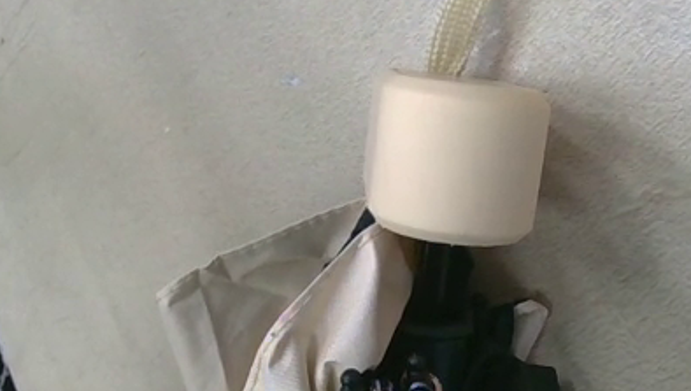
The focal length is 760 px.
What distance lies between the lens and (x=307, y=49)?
0.196m

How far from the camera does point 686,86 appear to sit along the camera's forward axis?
0.127 m

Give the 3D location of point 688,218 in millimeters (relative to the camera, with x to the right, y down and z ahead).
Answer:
(60, 4, 128)

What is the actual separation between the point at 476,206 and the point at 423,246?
19 millimetres

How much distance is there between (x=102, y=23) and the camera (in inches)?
10.60

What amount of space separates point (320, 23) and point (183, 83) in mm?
63

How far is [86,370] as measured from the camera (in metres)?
0.304

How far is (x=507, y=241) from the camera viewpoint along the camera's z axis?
0.122m

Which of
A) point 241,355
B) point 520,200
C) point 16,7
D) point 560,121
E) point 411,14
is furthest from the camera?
point 16,7

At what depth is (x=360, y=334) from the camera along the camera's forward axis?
0.124 metres

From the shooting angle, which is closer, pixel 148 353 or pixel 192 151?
pixel 192 151

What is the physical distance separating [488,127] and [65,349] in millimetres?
253

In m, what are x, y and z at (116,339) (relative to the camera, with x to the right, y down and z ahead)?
(-0.083, 0.053, 0.283)

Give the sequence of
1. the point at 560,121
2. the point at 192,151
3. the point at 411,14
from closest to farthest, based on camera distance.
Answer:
the point at 560,121 → the point at 411,14 → the point at 192,151

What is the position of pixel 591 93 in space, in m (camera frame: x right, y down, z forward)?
(0.046, -0.019, 0.140)

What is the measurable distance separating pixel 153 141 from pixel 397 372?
0.491 feet

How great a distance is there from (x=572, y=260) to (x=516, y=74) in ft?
0.127

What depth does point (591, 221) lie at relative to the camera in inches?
5.58

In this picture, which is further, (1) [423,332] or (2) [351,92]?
(2) [351,92]

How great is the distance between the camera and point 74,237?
30.0 cm

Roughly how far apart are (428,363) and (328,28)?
9.4 centimetres

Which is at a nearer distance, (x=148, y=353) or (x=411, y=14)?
(x=411, y=14)

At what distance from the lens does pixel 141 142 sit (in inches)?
10.15
